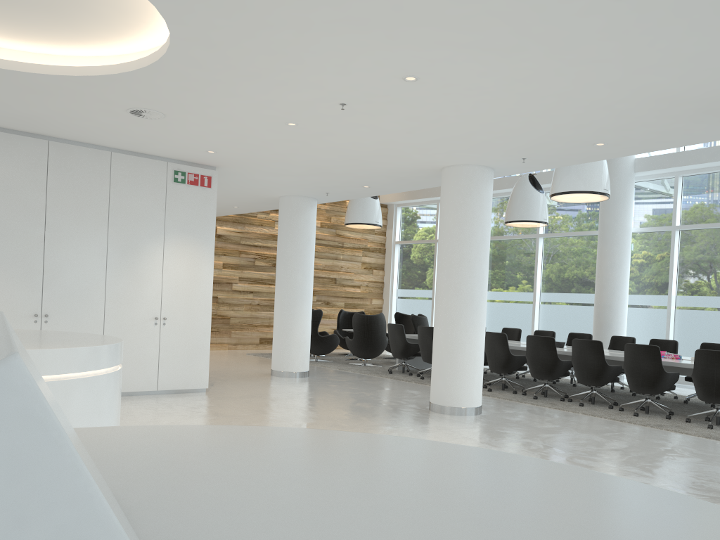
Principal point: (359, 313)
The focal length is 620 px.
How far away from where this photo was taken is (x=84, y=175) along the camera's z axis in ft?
24.7

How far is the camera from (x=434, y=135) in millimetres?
6441

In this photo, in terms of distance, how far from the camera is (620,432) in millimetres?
7116

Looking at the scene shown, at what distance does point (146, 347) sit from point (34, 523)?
8.19 metres

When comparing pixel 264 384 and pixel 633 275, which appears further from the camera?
pixel 633 275

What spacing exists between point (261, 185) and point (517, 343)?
17.6ft

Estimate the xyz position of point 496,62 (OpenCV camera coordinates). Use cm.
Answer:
(98, -180, 446)

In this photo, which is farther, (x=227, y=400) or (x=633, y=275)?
(x=633, y=275)

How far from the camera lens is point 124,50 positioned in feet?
16.9

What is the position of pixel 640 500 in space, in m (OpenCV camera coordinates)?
(0.52, 0.35, 1.16)

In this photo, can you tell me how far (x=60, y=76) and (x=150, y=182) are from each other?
279 centimetres

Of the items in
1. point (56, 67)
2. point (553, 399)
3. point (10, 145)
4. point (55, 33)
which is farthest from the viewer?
point (553, 399)

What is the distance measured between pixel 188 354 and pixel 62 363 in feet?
16.1

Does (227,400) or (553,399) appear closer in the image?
(227,400)

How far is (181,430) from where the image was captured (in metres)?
1.56

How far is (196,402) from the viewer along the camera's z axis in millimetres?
7732

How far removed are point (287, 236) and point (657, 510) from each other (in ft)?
32.2

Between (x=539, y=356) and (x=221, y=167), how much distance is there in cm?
541

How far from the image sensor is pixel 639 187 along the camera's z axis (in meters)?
13.3

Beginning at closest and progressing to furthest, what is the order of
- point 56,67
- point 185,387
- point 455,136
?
1. point 56,67
2. point 455,136
3. point 185,387

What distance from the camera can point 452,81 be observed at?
489 centimetres

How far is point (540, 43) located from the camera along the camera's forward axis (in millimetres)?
4122

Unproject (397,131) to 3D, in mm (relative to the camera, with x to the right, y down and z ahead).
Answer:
(385, -1856, 6380)
